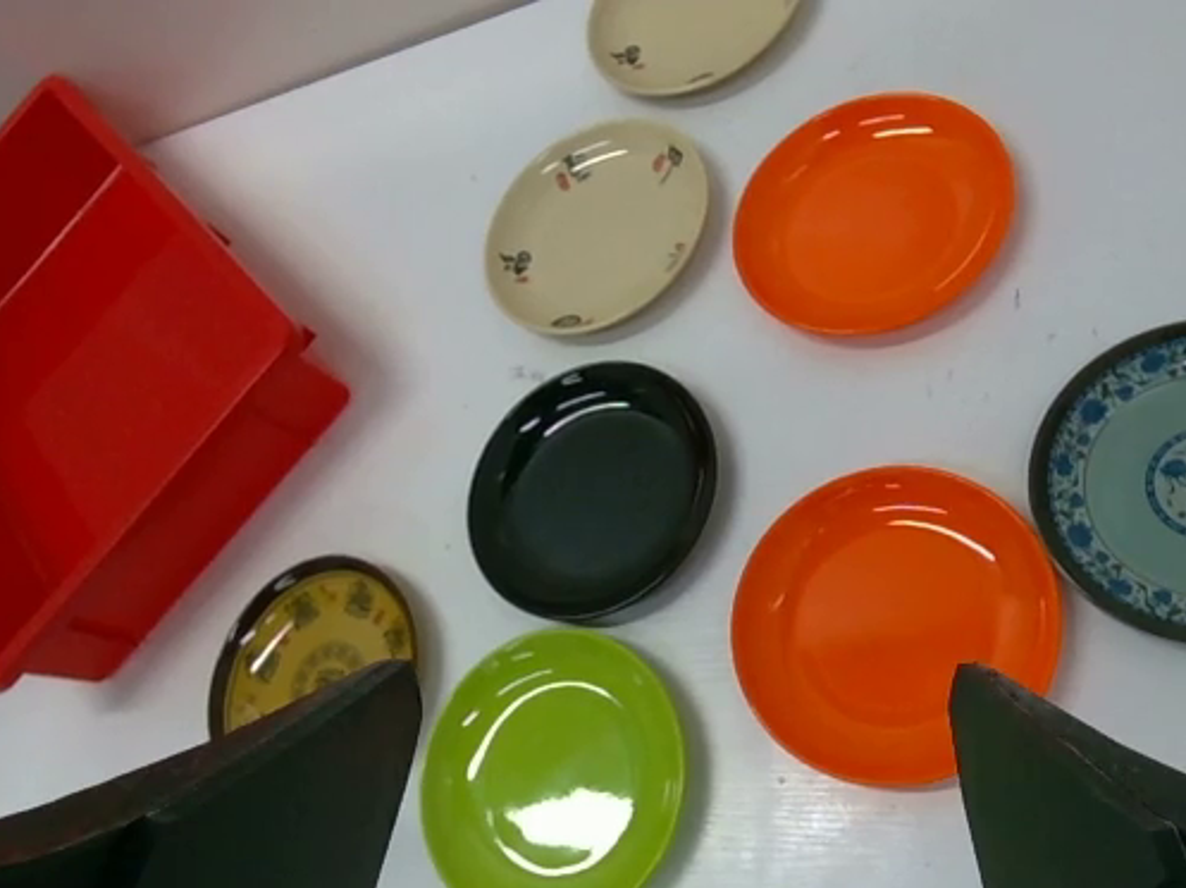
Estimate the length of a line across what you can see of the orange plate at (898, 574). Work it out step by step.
Physical size ≈ 15.1 cm
Opposite edges: (771, 734), (1013, 510)
Size in the image = √((1013 - 771)² + (734 - 510)²) = 330 px
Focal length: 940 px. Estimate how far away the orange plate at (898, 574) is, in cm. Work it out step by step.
Depth = focal length · physical size / size in the image = 940 · 15.1 / 330 = 43.0 cm
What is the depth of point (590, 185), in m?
0.592
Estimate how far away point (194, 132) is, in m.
0.777
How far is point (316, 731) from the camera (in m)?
0.113
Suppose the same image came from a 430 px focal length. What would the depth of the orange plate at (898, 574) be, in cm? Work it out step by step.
Depth = focal length · physical size / size in the image = 430 · 15.1 / 330 = 19.7 cm
